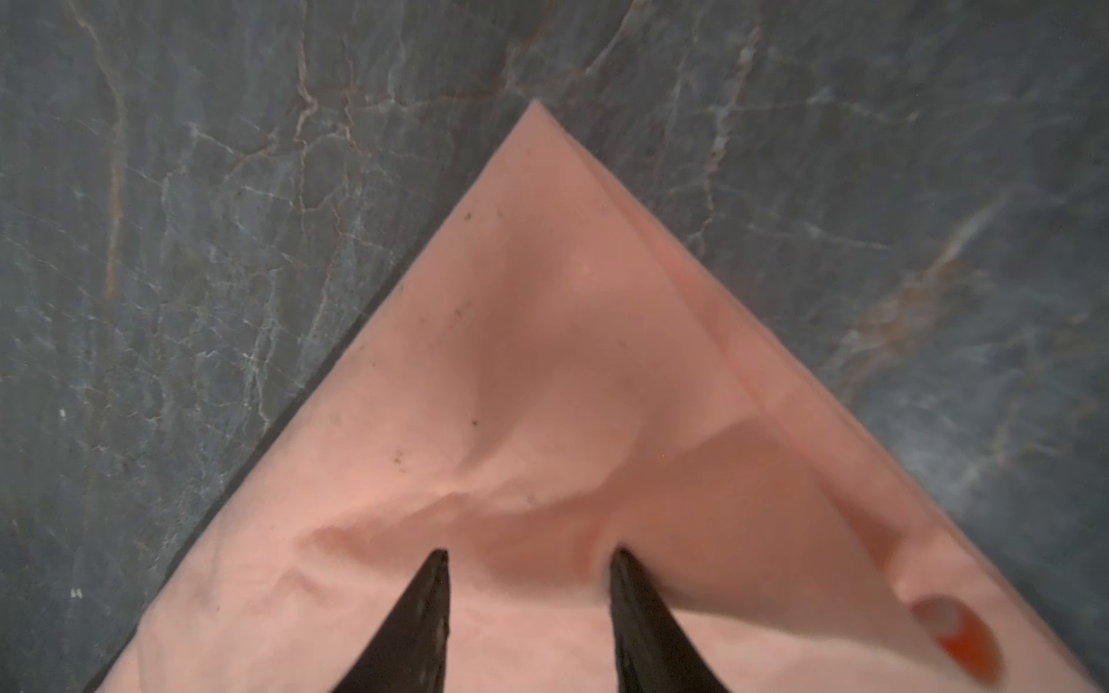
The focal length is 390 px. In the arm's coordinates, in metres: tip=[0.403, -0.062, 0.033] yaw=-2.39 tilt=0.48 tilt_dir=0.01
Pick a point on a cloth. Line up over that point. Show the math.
Cloth: pixel (560, 405)
Going straight down, the gripper lands at: (547, 527)
Offset right in the picture ≈ 0.003 m
Offset up in the picture ≈ 0.034 m
Picture right, in the arm's axes = (cos(yaw), sin(yaw)) = (cos(-2.39), sin(-2.39)) = (-0.731, -0.683)
Picture up, in the arm's axes = (-sin(yaw), cos(yaw)) = (0.683, -0.731)
Move = offset right × picture right + offset up × picture up = 0.003 × (-0.731, -0.683) + 0.034 × (0.683, -0.731) = (0.021, -0.027) m
New position = tip + move = (0.403, -0.062) + (0.021, -0.027) = (0.424, -0.089) m
Length of the move = √(0.021² + (-0.027)²) = 0.034 m
Lined up to begin with (within 0.02 m)? 0.034 ≥ 0.02, so no
